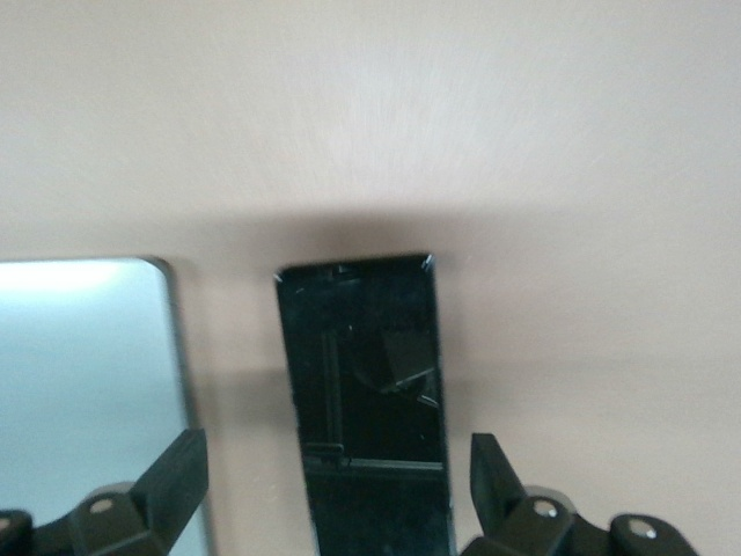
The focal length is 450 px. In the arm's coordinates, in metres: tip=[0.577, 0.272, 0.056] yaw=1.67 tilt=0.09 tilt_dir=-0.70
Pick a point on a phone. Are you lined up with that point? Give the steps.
Phone: at (368, 395)
Spot straight below the gripper: (354, 395)
Gap right in the image ≈ 0.007 m
Gap up in the image ≈ 0.000 m
Image right, in the arm's axes = (cos(yaw), sin(yaw)) = (cos(1.67), sin(1.67)) = (-0.099, 0.995)
Image up, in the arm's axes = (-sin(yaw), cos(yaw)) = (-0.995, -0.099)
Move = gap right × image right + gap up × image up = 0.007 × (-0.099, 0.995) + 0.000 × (-0.995, -0.099) = (-0.001, 0.007) m
Target = tip + move = (0.577, 0.272) + (-0.001, 0.007) = (0.576, 0.279) m
Distance to move = √((-0.001)² + 0.007²) = 0.007 m
Lined up (within 0.02 m)? 0.007 < 0.02, so yes
